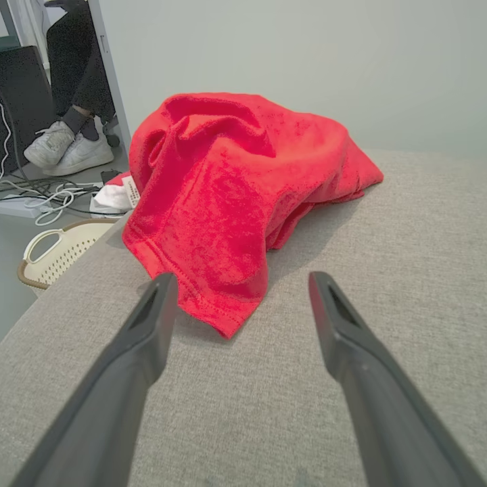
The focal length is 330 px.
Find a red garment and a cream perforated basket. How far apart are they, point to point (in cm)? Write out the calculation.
Red garment: pixel (240, 161), depth ≈ 21.8 cm
Cream perforated basket: pixel (42, 269), depth ≈ 63.2 cm
Offset across the image ≈ 41.0 cm
Depth offset = 63.2 - 21.8 = 41.4 cm
Straight-line distance = sqrt(offset across the image^2 + depth offset^2) = sqrt(41.0^2 + 41.4^2) = 58.3 cm
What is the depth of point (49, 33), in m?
1.103
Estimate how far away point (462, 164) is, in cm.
36.9
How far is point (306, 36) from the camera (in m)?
0.545
